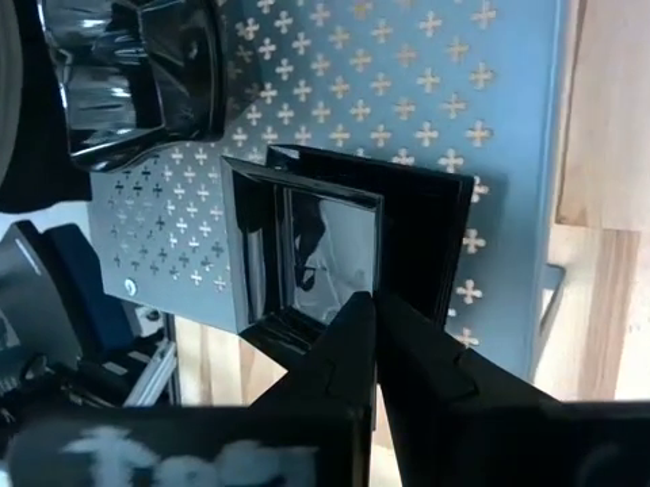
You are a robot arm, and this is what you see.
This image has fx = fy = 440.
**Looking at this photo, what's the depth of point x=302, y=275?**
0.141 metres

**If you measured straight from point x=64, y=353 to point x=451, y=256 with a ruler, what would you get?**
1.385 metres

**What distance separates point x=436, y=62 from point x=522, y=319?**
0.080 metres

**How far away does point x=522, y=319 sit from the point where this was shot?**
0.128 metres

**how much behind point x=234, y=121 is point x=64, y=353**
1.064 metres

